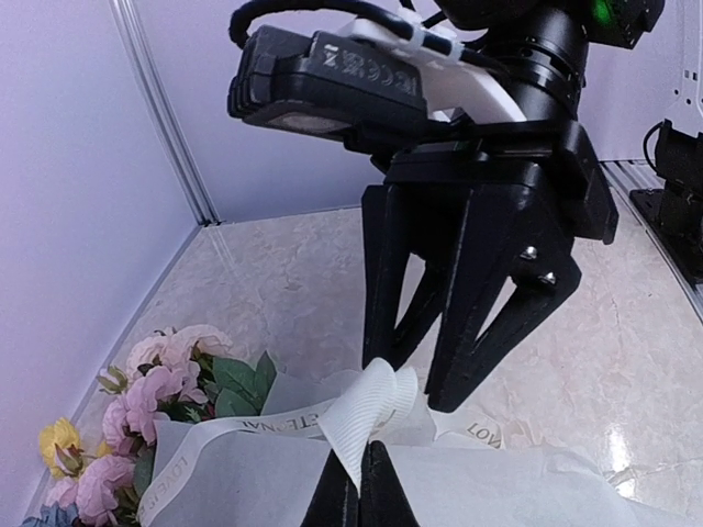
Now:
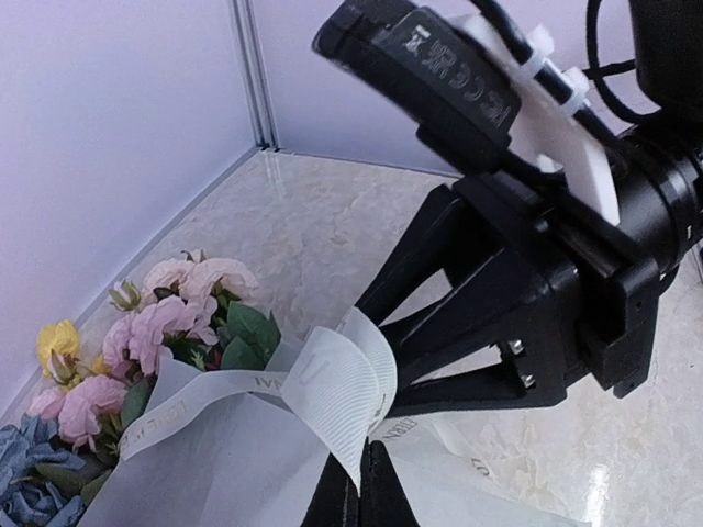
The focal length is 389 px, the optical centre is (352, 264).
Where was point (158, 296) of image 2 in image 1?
[143, 372]
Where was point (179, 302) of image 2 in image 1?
[165, 369]
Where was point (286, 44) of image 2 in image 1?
[203, 122]
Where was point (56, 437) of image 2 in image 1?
[77, 520]
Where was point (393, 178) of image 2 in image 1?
[329, 220]
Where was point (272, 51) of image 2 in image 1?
[193, 131]
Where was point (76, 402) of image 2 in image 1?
[89, 482]
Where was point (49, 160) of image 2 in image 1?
[14, 271]
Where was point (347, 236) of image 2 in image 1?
[300, 281]
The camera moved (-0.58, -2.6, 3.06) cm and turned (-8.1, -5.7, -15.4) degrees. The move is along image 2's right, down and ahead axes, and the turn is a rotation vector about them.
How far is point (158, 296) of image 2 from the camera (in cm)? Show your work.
Same point in image 1: (143, 372)
Lens distortion: too large to triangulate
Depth by eye ≈ 33.0 cm
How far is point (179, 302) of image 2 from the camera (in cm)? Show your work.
Same point in image 1: (165, 369)
Lens distortion: too large to triangulate
Depth by eye ≈ 29.3 cm
